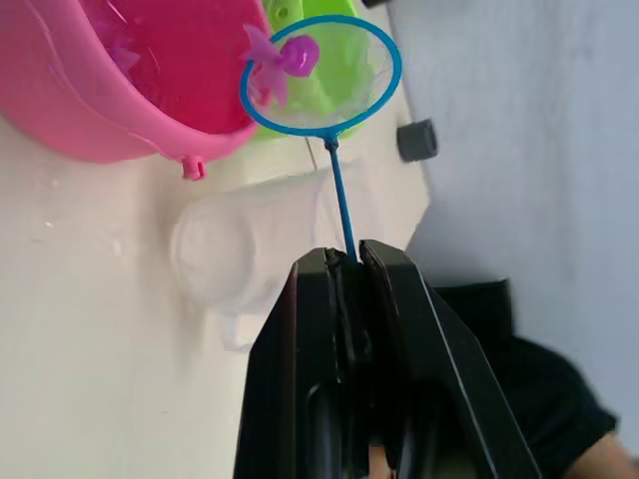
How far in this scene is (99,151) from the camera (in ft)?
0.57

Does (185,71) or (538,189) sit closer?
(185,71)

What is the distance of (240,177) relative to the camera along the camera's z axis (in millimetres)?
271

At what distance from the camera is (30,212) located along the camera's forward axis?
164mm

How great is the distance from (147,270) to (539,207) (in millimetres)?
769

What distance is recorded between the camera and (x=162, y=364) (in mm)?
209

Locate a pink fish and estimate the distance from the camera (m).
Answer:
(280, 61), 0.178 m

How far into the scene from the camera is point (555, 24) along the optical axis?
585 mm

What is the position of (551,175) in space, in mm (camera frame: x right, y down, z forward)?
(430, -112, 715)

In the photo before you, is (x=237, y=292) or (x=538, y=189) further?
(x=538, y=189)

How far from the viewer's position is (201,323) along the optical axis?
0.755 ft

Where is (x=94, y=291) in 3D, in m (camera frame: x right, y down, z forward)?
(-0.107, 0.027, 0.185)

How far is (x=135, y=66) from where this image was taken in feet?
0.66

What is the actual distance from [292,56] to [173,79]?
68 mm

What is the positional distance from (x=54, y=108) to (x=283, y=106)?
0.292 feet

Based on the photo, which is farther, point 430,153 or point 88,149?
point 430,153

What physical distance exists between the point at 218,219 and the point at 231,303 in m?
0.05

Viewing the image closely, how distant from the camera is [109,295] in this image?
0.626ft
